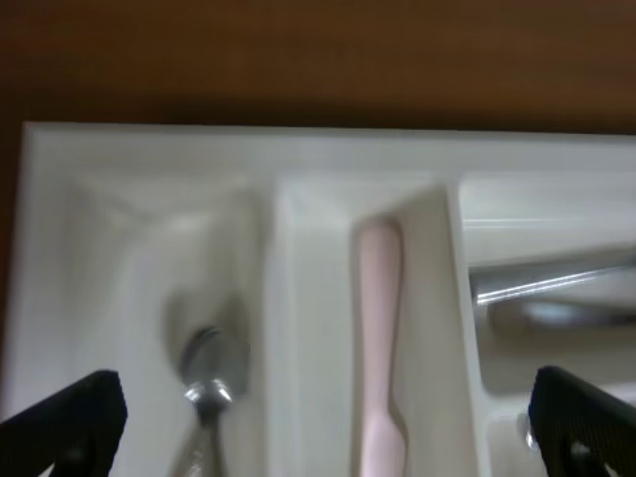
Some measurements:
tcp to the spoon near (213, 362) along the approach axis, how far
a. 7.2 cm
b. 14.3 cm
Answer: a
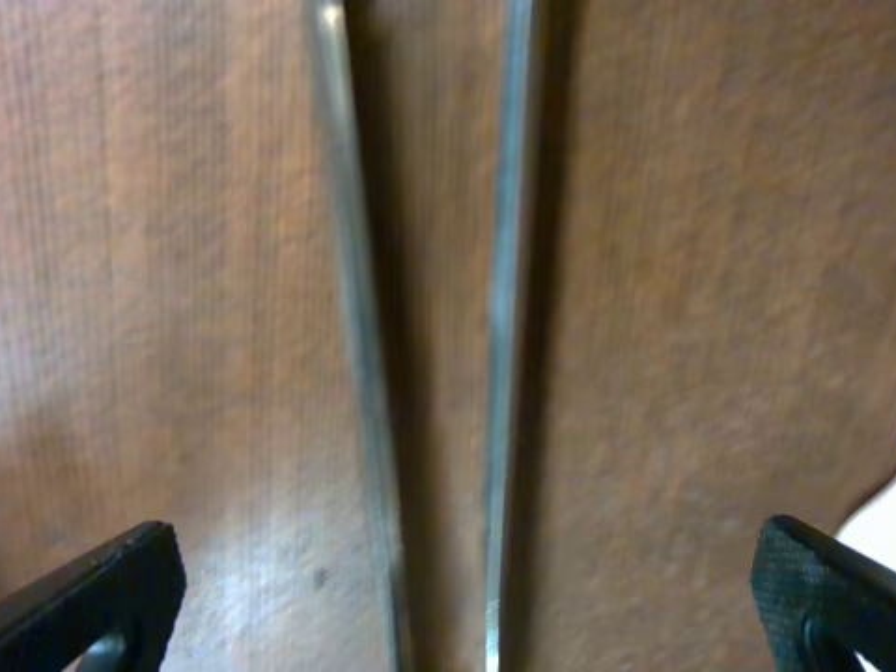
tcp to the thin metal utensil near (323, 28) along the approach axis, how far
a. 10.5 cm
b. 4.8 cm
c. 22.8 cm
Answer: b
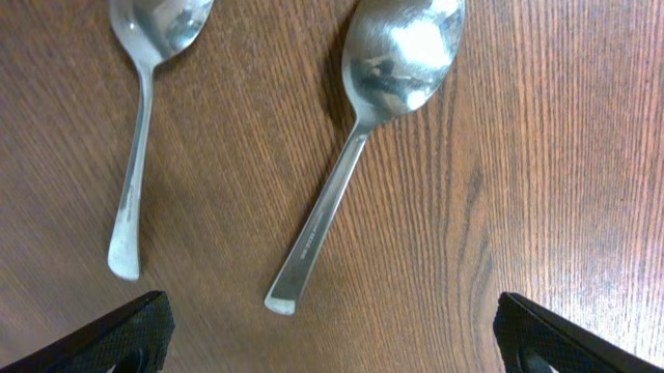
tcp to the thin steel handle near (282, 299) along the approach axis, how far
a. 7.7 cm
b. 11.6 cm
Answer: a
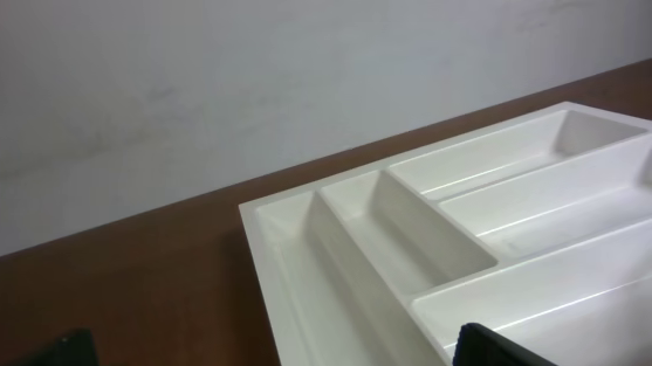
tcp to the tray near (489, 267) along the approach axis, how far
a. 36.1 cm
b. 169.8 cm
c. 78.3 cm
d. 16.6 cm
Answer: d
